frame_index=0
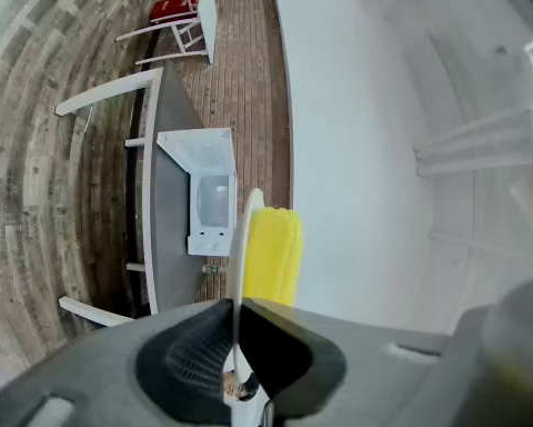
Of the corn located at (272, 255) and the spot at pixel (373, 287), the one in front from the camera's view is the corn located at (272, 255).
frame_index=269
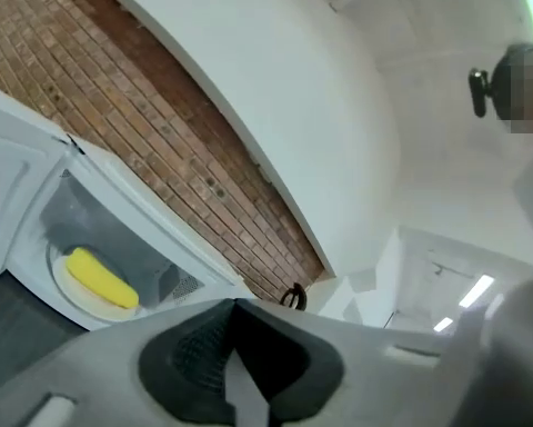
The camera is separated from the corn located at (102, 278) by 0.2 metres.
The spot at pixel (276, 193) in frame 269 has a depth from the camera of 0.9 metres.
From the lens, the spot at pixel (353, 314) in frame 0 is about 1.4 metres away.
